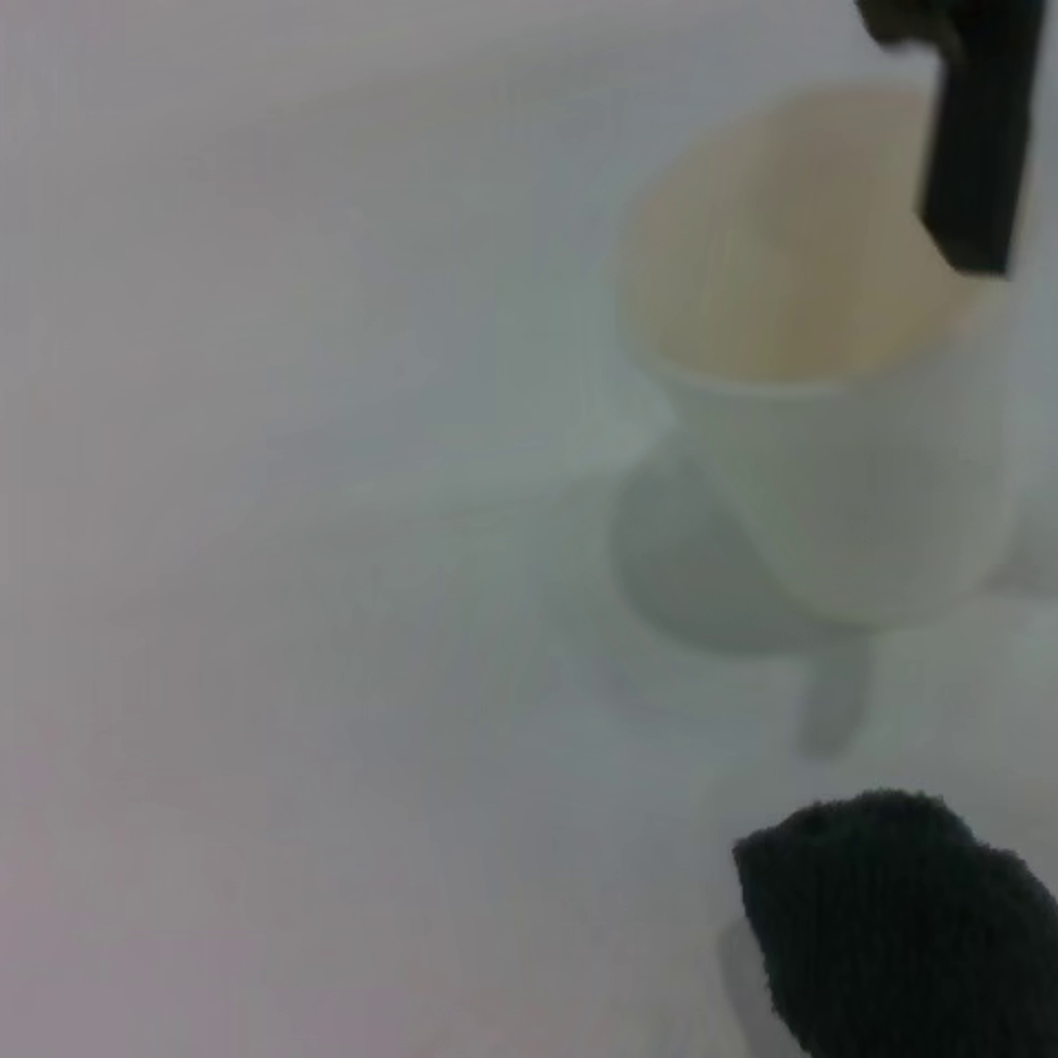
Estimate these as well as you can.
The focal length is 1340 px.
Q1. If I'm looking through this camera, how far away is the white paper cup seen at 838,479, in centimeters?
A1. ~21.7 cm

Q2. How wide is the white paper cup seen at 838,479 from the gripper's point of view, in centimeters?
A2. ~5.4 cm

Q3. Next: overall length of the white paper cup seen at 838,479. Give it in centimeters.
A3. ~10.0 cm

